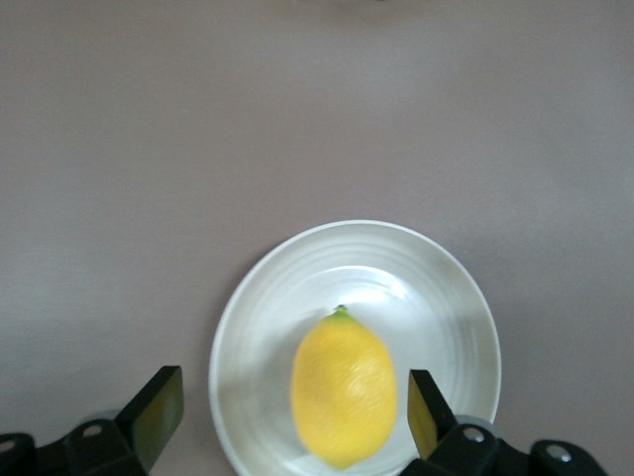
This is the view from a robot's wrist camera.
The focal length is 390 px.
Query: With fingertips that can travel 70 mm in a straight line, would the gripper fail to reach the cream plate located at [399, 283]?
Result: yes
Query: Which direction, right or left, takes the gripper closer to the lemon?
Result: right
Query: If someone slid the lemon over to the cream plate located at [399, 283], would it travel up or down in the frame?
Result: up
